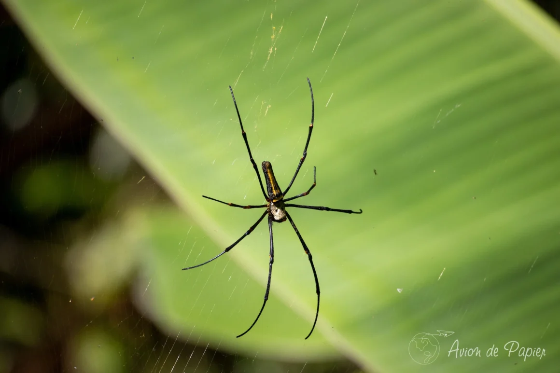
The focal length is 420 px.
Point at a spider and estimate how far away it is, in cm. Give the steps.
Location: (276, 208)
Edges: (305, 338), (308, 77)
Size in pixels = √((308 − 305)² + (338 − 77)²) = 261 px
Actual size ≈ 15.0 cm
Depth = focal length × actual size ÷ size in pixels = 420 × 15.0 ÷ 261 = 24.1 cm
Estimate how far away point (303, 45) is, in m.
0.203
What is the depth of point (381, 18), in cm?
19.8
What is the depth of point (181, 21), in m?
0.196
